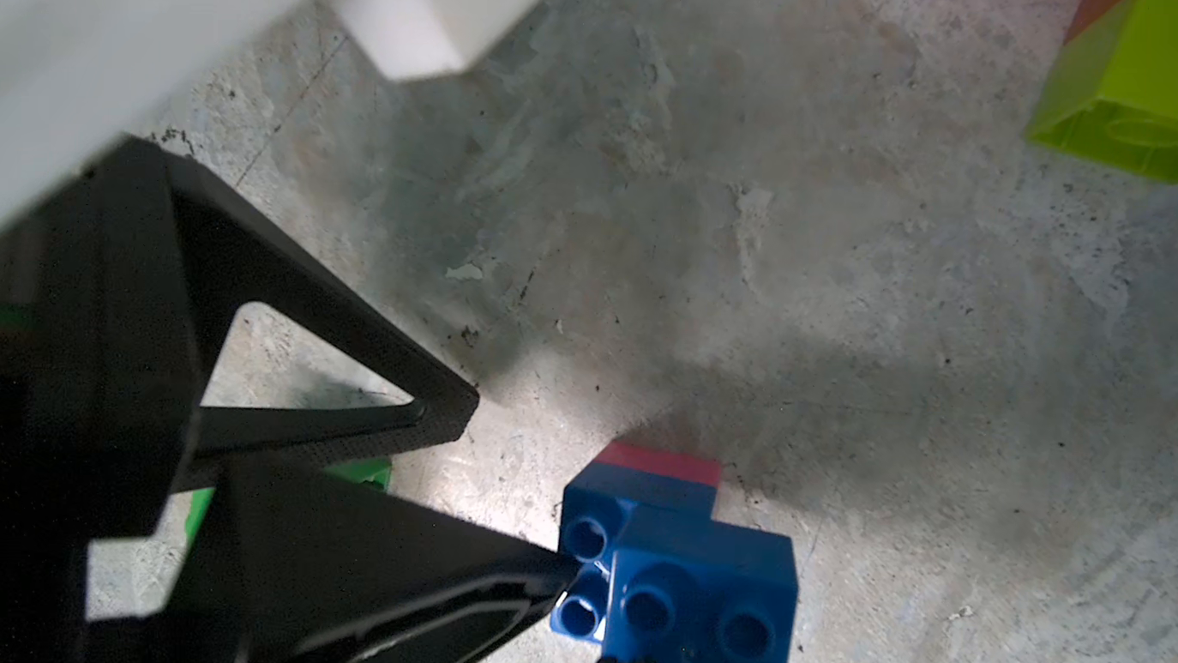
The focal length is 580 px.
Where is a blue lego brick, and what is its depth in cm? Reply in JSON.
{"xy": [703, 597], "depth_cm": 10.1}
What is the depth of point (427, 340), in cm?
17.1
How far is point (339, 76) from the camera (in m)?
0.17
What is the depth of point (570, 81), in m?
0.15
